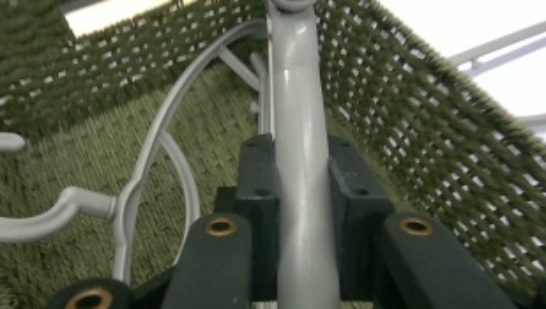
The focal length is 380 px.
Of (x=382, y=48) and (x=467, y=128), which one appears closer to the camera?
(x=467, y=128)

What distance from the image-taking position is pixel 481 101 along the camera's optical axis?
197mm

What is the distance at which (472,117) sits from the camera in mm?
207

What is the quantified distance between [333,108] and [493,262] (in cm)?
16.1

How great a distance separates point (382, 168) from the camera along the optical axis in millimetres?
303

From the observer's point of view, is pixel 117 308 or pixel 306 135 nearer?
pixel 117 308

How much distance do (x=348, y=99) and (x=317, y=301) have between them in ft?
0.797

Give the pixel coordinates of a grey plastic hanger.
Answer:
(299, 147)

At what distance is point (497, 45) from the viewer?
382 millimetres

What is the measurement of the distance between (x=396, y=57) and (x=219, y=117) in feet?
0.498

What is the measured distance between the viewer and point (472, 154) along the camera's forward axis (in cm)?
22.0

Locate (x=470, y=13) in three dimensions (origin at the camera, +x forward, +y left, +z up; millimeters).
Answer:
(406, -211, 151)

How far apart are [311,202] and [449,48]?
356 millimetres

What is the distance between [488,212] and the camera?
228mm

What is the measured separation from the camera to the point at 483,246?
0.248 meters

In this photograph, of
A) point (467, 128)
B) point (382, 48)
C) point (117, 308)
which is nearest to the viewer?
point (117, 308)

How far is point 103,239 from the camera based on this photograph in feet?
0.879

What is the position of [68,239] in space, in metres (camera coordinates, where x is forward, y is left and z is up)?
(0.267, 0.144, -0.060)
